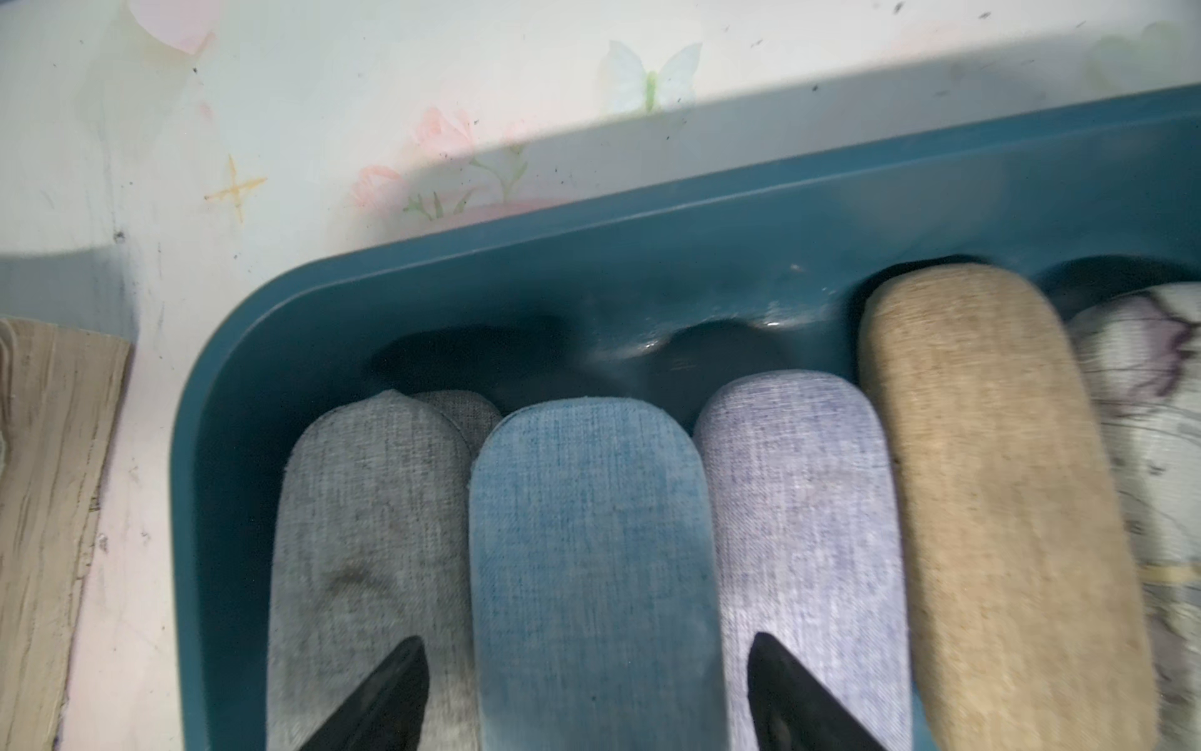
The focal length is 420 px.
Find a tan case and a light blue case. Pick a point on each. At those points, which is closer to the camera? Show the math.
Tan case: at (987, 487), depth ~ 12.7 cm
Light blue case: at (585, 520), depth ~ 9.5 cm
Comparison: 9.5 < 12.7
Closer to the camera: light blue case
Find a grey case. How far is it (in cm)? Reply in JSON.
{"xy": [371, 520], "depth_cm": 11.0}
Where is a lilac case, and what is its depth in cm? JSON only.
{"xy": [799, 507], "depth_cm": 12.6}
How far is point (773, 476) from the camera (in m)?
0.128
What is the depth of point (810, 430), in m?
0.129
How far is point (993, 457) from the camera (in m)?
0.128
